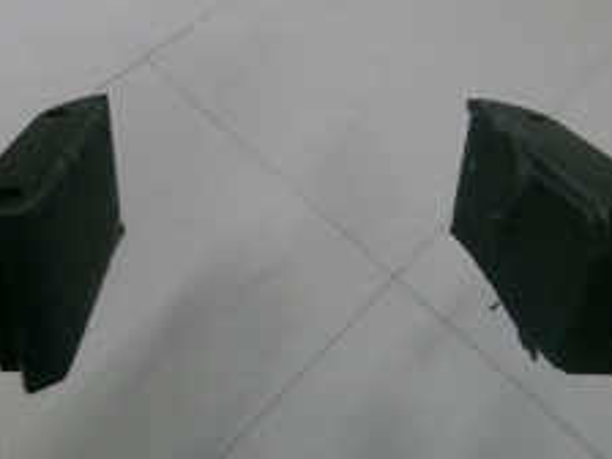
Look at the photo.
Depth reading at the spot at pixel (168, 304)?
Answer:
About 0.134 m.
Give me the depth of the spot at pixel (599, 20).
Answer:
About 0.182 m.
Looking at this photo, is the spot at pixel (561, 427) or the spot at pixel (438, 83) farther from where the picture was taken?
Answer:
The spot at pixel (438, 83).
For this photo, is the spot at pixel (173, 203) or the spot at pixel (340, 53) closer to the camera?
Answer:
The spot at pixel (173, 203).
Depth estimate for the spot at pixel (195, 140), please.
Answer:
About 0.154 m.
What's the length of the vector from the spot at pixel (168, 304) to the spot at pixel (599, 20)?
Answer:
About 0.151 m.
